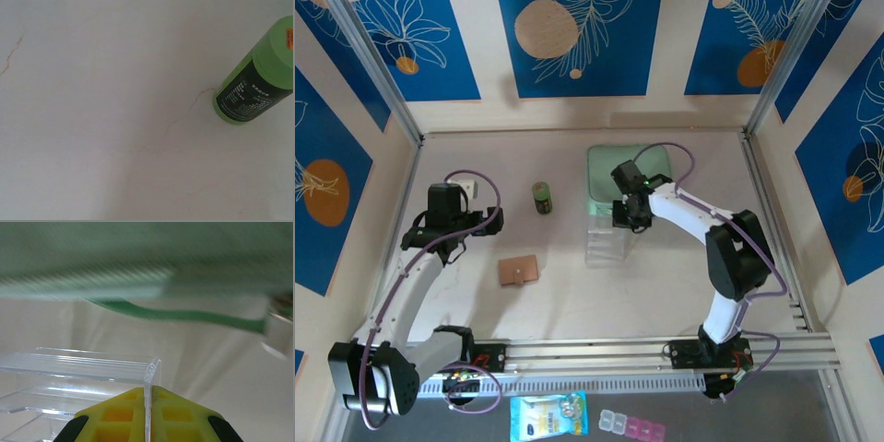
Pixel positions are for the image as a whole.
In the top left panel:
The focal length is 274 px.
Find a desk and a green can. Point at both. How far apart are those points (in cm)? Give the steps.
Desk: at (98, 106), depth ~ 28.2 cm
Green can: at (269, 72), depth ~ 20.0 cm
Offset in the image plane ~ 13.1 cm
Depth offset = 28.2 - 20.0 = 8.2 cm
Straight-line distance = sqrt(offset in the image plane**2 + depth offset**2) = sqrt(13.1**2 + 8.2**2) = 15.5 cm
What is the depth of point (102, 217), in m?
0.249
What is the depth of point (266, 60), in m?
0.196
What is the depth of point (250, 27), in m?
0.325
